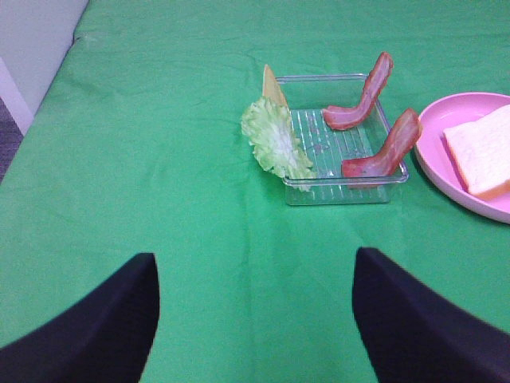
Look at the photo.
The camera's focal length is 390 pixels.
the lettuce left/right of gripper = right
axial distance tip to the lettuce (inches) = 13.0
